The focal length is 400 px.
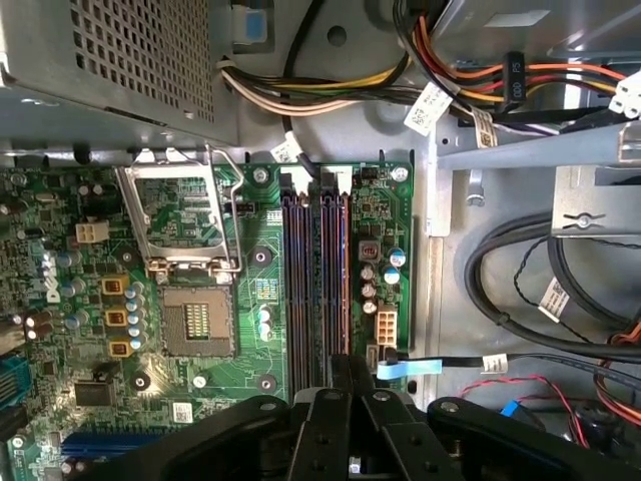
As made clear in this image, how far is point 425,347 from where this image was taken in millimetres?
233

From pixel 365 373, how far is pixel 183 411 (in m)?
0.144

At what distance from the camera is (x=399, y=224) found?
0.209m

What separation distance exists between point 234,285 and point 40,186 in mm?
118

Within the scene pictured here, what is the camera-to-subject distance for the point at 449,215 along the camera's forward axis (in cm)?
21.1

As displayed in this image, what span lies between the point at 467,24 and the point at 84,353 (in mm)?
254

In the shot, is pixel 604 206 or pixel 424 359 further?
pixel 424 359

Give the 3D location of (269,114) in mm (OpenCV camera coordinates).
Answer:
(-27, -69, 211)

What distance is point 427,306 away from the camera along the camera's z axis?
22.8 centimetres

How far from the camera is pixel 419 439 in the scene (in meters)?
0.091

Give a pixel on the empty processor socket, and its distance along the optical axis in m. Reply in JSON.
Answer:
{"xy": [196, 322], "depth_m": 0.222}

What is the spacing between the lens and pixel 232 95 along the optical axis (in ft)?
0.670

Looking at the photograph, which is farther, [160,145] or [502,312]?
[502,312]

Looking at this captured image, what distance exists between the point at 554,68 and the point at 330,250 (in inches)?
5.26

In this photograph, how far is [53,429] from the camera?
240mm

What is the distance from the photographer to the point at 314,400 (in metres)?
0.115

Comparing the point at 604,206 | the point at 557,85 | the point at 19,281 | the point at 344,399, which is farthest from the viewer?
the point at 19,281

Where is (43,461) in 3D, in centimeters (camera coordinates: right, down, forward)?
(-17.3, 13.5, 24.4)
